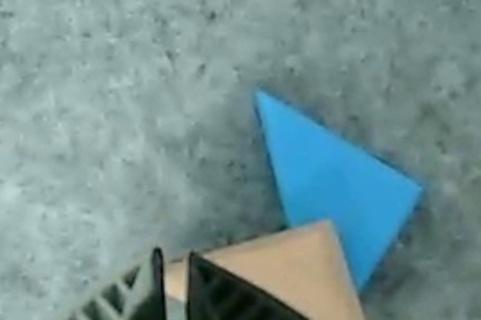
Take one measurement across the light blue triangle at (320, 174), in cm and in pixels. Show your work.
True size ≈ 1.8 cm
Edge pixels: (289, 224), (342, 140)
Size in the image = √((342 − 289)² + (224 − 140)²) = 99 px
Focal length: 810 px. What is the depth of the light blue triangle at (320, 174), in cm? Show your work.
Depth = focal length × true size / size in the image = 810 × 1.8 / 99 = 14.7 cm
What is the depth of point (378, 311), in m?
0.153
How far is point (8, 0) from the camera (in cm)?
14.4
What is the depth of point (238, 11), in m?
0.146
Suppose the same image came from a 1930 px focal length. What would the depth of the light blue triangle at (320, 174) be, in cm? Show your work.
Depth = focal length × true size / size in the image = 1930 × 1.8 / 99 = 35.1 cm
